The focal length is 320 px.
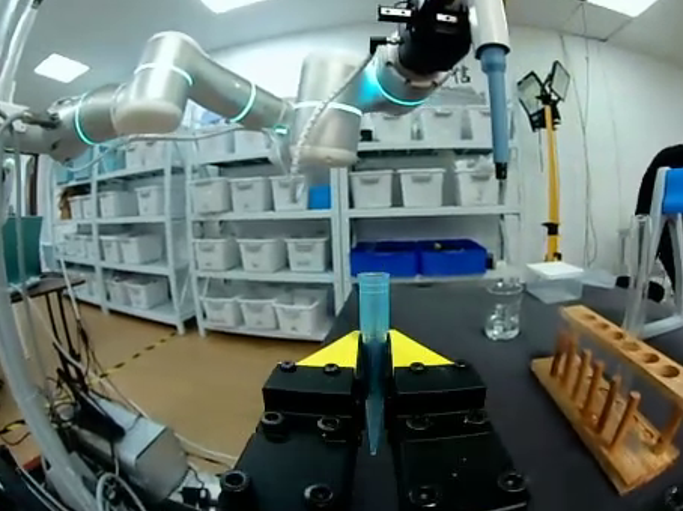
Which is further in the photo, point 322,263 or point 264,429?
point 322,263

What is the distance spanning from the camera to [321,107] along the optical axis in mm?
352

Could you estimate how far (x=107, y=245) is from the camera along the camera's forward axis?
8.103 feet

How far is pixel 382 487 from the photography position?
20.5 cm

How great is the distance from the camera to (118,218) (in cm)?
238.0

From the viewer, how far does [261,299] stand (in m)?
2.179

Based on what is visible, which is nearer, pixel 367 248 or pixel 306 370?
pixel 306 370

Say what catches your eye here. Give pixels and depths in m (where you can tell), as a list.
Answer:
- beaker (503,310)
- rack (622,397): 0.207 m

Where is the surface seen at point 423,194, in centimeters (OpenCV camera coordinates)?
(50.2, -37.2, 187.9)

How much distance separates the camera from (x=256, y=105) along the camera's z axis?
0.630 m

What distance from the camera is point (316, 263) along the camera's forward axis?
2.117m

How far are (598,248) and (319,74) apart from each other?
2.822 m

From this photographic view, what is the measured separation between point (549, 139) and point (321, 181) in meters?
1.669

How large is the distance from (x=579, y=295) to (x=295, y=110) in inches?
26.66

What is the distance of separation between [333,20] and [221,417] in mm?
2998

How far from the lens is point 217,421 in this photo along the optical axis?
4.307 ft

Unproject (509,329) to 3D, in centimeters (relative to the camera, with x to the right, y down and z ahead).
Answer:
(26.1, 12.5, 44.5)

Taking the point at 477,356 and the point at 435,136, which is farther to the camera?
the point at 435,136
